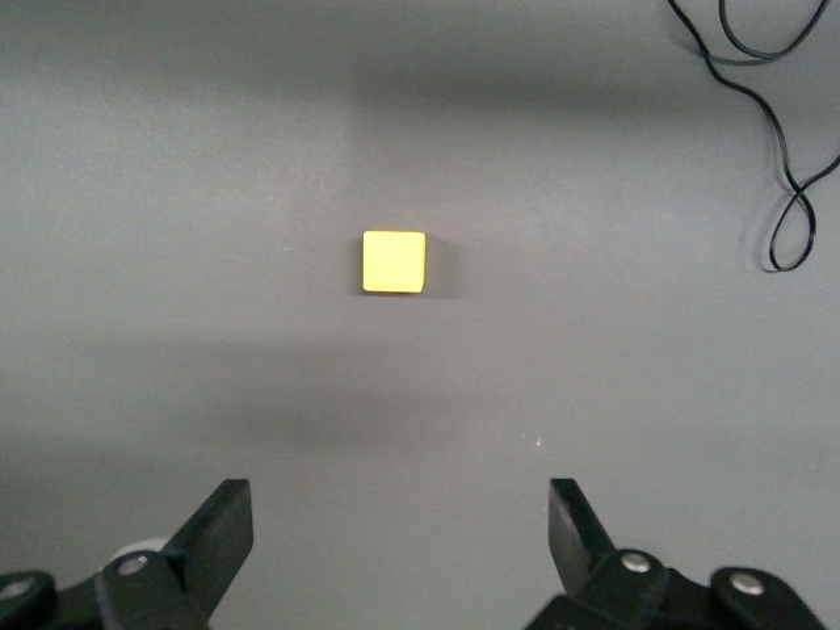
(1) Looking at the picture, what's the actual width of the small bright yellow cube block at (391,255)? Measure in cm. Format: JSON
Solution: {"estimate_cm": 5.1}
